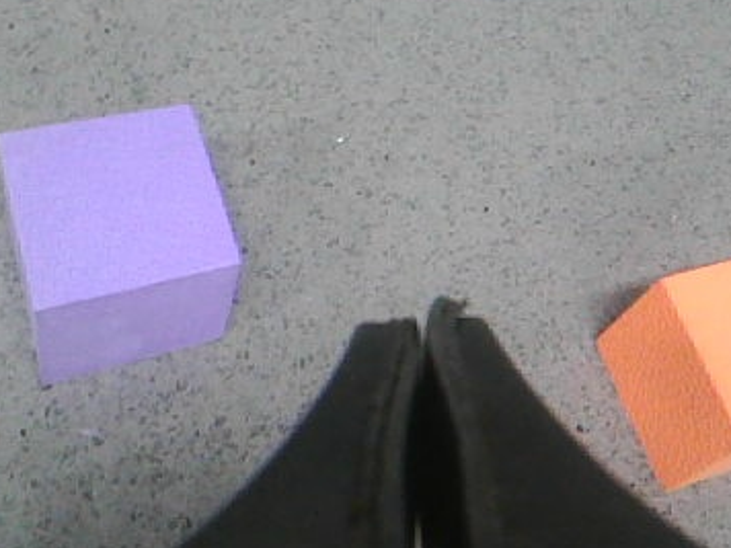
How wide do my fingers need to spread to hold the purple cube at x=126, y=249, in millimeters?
About 60 millimeters
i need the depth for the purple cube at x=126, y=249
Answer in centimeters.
About 30.0 centimeters
